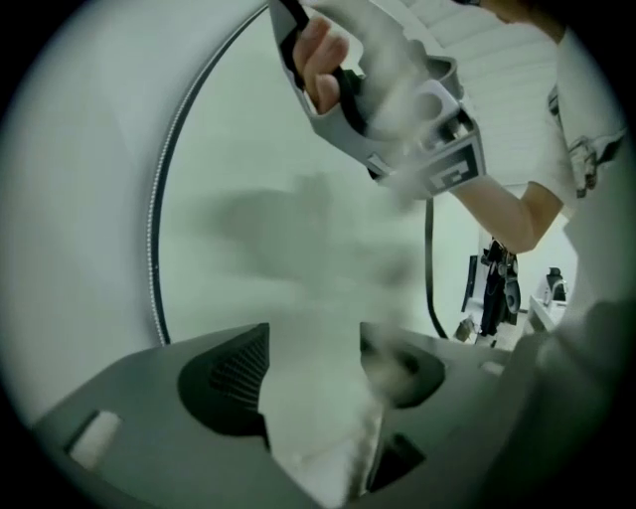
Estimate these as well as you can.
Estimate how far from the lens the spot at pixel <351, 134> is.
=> 71 millimetres.
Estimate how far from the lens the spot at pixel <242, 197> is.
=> 146 millimetres.
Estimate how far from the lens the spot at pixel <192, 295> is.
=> 123 millimetres.
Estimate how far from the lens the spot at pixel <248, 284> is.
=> 153 millimetres.
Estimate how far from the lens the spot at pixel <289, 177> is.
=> 171 millimetres.
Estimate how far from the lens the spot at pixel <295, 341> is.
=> 181 millimetres.
